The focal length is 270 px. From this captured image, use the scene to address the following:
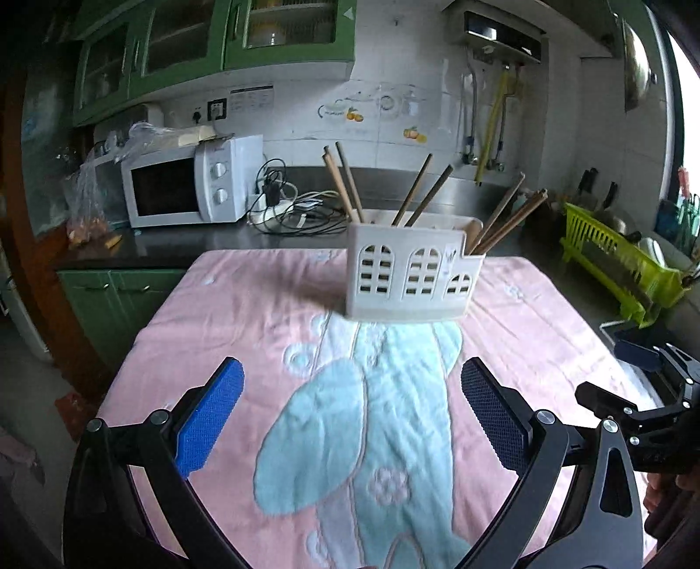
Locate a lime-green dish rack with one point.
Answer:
[613, 258]

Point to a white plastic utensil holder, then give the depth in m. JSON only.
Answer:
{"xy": [411, 280], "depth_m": 0.347}

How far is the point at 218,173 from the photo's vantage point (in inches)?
24.34

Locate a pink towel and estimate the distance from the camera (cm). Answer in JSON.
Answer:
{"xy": [245, 298], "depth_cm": 40.5}

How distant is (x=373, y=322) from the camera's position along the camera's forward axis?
379mm

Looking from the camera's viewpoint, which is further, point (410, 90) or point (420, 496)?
point (410, 90)

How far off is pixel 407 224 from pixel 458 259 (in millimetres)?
88

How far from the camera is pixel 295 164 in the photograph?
0.966 metres

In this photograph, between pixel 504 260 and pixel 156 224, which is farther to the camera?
pixel 156 224

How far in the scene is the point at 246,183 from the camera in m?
0.727

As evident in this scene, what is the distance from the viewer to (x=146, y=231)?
0.681 m

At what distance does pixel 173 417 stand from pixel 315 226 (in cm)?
69.7

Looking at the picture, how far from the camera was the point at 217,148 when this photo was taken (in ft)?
1.915

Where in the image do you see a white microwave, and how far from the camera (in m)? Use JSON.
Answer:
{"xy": [184, 188], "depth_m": 0.637}

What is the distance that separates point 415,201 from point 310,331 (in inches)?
33.27

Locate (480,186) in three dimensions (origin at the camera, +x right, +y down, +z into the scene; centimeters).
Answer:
(54.9, -41.8, 102.2)

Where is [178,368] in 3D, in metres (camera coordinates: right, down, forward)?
(-0.216, 0.106, 0.272)

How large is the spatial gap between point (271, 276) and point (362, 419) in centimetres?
30.5

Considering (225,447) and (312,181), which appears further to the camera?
(312,181)

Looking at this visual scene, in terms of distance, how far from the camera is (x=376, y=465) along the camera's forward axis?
206 mm

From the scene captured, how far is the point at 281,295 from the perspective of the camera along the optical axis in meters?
0.418
